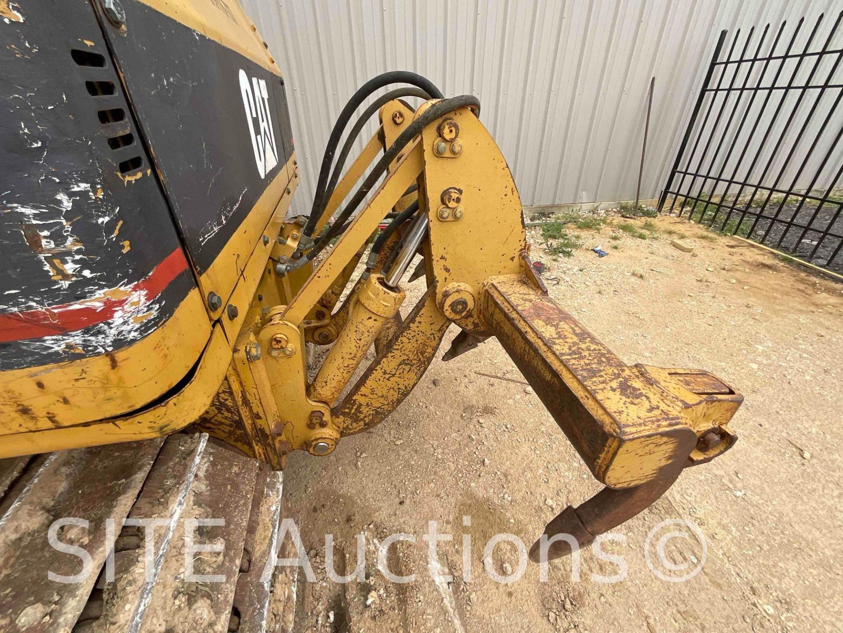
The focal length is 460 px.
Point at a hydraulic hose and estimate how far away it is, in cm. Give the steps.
Position in the image: (386, 160)
Opposite edges: (290, 268), (462, 95)
Size in the image = √((462 - 290)² + (268 - 95)²) = 244 px
Actual size ≈ 68.5 cm
Depth = focal length · actual size / size in the image = 460 · 68.5 / 244 = 129.1 cm
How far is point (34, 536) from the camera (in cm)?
105.4
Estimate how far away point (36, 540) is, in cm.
105.0
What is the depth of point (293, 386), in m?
1.503
